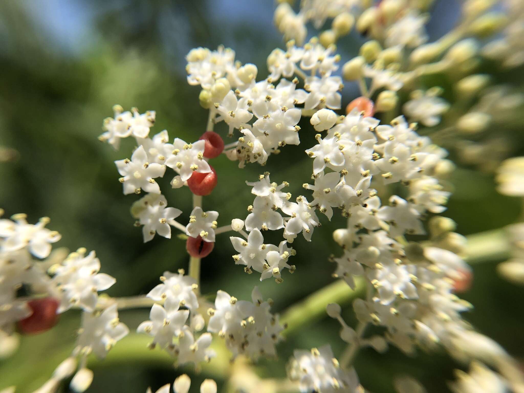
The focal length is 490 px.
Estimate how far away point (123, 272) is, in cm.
7.2
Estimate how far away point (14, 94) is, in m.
0.073
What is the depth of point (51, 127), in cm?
7.3
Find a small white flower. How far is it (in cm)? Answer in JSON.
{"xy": [80, 281], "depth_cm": 4.2}
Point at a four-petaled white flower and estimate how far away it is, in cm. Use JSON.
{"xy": [100, 331], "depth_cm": 4.3}
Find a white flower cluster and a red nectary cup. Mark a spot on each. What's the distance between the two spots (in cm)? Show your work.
White flower cluster: at (265, 94), depth ≈ 4.4 cm
Red nectary cup: at (40, 316), depth ≈ 4.3 cm
Offset across the image ≈ 2.8 cm
Depth offset = 4.4 - 4.3 = 0.1 cm
Distance = sqrt(offset across the image^2 + depth offset^2) = sqrt(2.8^2 + 0.1^2) = 2.8 cm
